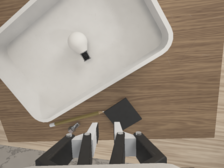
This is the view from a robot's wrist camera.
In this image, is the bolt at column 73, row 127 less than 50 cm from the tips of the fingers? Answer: Yes
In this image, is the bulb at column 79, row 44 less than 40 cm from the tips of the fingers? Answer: Yes
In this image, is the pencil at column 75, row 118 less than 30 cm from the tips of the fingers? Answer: Yes
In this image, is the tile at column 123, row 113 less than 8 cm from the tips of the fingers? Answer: No
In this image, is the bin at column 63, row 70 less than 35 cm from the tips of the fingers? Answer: Yes
